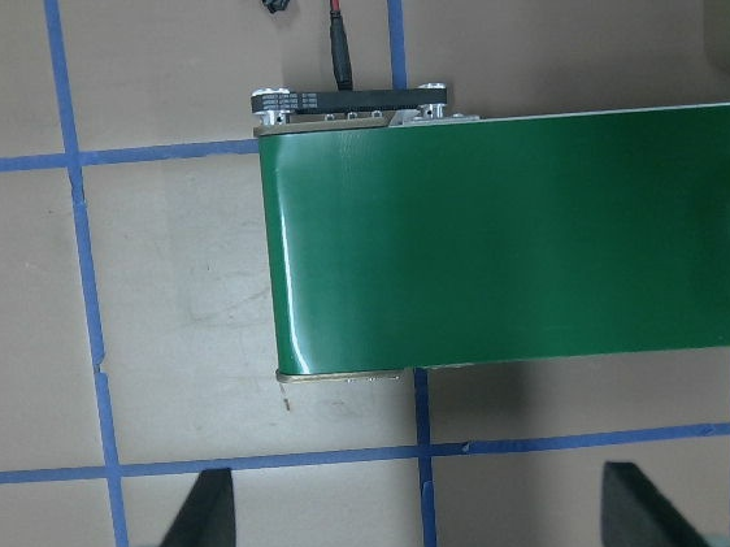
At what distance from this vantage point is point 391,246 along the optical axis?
0.370 metres

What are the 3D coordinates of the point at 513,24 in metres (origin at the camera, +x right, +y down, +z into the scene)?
(0.104, -0.174, 0.417)

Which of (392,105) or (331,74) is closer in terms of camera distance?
(392,105)

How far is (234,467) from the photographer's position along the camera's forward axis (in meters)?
0.466

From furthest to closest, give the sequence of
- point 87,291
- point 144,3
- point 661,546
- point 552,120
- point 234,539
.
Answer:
1. point 87,291
2. point 144,3
3. point 552,120
4. point 234,539
5. point 661,546

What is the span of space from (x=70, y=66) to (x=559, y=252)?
1.171ft

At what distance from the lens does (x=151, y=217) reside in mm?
438

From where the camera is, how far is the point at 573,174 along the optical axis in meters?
0.364

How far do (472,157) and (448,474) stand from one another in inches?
9.75

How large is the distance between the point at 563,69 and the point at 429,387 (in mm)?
250

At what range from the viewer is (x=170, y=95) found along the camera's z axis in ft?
1.394

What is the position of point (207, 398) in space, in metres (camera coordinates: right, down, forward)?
(-0.119, 0.094, 0.458)

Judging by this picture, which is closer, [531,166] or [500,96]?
[531,166]

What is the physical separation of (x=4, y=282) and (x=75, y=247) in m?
0.061

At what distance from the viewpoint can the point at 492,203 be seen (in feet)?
1.203

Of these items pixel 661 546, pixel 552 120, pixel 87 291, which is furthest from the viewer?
pixel 87 291

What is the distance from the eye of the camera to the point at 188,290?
445mm

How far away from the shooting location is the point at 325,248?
370mm

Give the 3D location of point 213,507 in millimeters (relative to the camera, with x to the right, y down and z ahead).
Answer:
(-32, 50, 129)

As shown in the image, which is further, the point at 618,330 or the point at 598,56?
the point at 598,56

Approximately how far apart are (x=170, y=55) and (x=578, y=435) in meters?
0.410

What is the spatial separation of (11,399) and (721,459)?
0.544 metres

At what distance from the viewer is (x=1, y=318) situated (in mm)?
449
